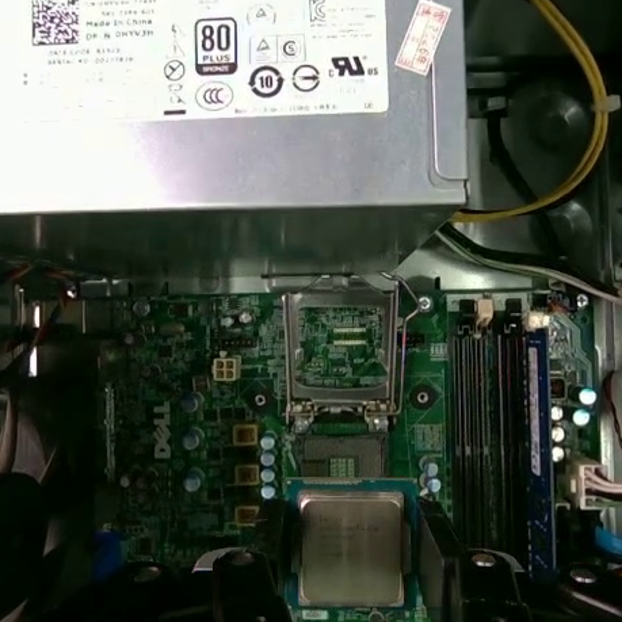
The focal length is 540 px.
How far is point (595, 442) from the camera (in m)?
0.24
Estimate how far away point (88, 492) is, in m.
0.20
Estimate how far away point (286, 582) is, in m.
0.14
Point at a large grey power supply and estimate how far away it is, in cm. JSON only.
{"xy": [187, 126], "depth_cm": 11.0}
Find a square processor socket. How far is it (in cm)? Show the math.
Location: (353, 567)
Endpoints: (301, 548), (401, 548)
Span in the image = 401 - 301 = 100 px
Physical span ≈ 2.8 cm
Distance from the camera = focal length * physical span / span in the image = 540 * 2.8 / 100 = 15.1 cm
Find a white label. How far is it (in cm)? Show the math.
Location: (431, 18)
Endpoints: (410, 70), (436, 4)
Span in the image = sqrt((436 - 410)^2 + (70 - 4)^2) = 71 px
Physical span ≈ 1.5 cm
Distance from the camera = focal length * physical span / span in the image = 540 * 1.5 / 71 = 11.4 cm
